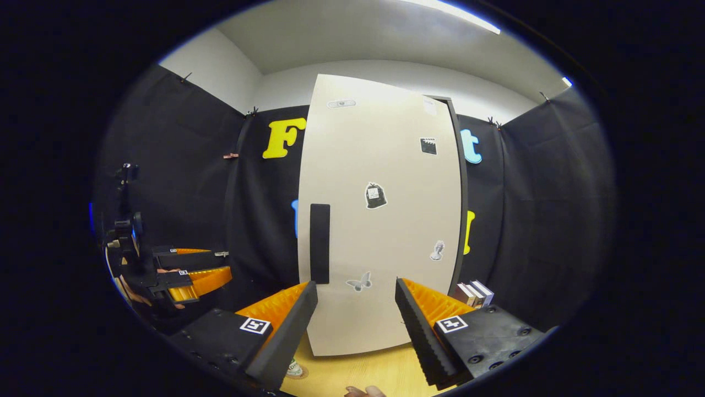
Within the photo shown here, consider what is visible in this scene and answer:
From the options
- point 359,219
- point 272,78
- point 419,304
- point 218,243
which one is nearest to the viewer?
point 419,304

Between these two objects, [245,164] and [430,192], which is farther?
[245,164]

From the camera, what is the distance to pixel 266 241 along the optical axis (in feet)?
2.84

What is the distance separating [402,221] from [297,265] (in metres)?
0.72

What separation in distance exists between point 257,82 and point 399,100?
1531mm

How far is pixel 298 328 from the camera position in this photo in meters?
0.08

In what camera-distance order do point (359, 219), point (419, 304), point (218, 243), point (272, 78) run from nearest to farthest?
point (419, 304) < point (359, 219) < point (218, 243) < point (272, 78)

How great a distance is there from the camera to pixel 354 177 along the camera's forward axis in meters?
0.33

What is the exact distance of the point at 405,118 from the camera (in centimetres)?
35.6

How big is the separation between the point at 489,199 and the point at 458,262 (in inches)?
31.38

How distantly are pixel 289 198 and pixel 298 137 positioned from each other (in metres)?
0.40

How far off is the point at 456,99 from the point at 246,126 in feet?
5.16

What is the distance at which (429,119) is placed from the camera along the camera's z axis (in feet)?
1.21

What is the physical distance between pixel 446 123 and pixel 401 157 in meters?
0.20

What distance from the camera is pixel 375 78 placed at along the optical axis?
108.9 centimetres

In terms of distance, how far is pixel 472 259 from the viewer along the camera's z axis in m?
0.86

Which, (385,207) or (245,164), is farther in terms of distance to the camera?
(245,164)

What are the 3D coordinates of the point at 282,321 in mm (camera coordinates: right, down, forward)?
(-42, 81, 76)

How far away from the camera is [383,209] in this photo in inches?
13.23

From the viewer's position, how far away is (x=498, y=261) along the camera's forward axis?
80.2 cm

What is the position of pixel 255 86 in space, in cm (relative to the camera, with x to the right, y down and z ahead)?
(-87.3, -117.2, 105.2)

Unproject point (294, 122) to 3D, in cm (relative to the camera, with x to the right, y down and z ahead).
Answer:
(-35.6, -55.0, 91.7)

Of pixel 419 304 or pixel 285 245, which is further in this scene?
pixel 285 245
